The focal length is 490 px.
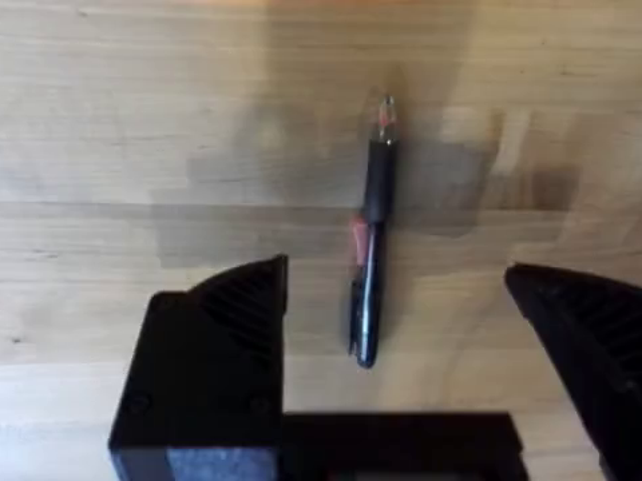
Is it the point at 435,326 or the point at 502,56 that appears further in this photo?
the point at 435,326

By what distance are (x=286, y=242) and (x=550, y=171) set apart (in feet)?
0.387

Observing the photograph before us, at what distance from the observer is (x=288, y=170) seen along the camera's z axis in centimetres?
19.4

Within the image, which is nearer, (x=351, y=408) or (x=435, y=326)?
(x=435, y=326)

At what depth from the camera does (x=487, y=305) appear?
257 millimetres

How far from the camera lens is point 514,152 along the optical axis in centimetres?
20.9

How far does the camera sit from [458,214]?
8.72 inches

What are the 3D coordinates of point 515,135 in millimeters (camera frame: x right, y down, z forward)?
(79, -43, 205)

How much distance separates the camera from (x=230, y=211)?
0.199m

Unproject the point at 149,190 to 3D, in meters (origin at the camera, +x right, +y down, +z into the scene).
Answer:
(-0.067, -0.020, 0.187)

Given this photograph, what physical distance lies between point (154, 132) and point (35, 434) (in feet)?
0.606

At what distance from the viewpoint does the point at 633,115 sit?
0.211 metres

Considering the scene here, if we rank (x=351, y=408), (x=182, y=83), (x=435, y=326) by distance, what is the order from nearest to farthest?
(x=182, y=83) → (x=435, y=326) → (x=351, y=408)

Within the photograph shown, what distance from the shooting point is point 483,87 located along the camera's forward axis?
19.1 cm

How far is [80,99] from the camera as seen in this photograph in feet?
0.541

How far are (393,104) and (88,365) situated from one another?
0.605ft

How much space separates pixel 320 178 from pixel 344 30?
0.184ft

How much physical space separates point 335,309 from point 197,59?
0.428 feet

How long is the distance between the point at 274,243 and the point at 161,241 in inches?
1.89

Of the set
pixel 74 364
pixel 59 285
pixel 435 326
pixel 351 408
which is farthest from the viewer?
pixel 351 408

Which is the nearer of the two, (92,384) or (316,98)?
(316,98)

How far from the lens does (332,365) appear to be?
26.1cm

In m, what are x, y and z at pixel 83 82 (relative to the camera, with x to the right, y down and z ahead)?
(-0.081, -0.054, 0.162)
